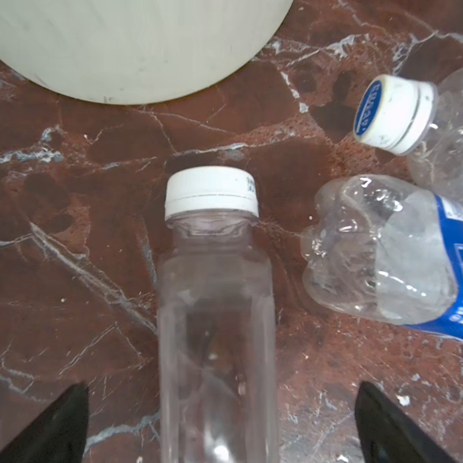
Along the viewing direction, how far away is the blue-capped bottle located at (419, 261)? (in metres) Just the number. 0.122
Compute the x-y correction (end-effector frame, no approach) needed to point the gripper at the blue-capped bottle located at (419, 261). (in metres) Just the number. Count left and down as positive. -0.080, -0.021
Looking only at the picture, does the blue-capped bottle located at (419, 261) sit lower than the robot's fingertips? no
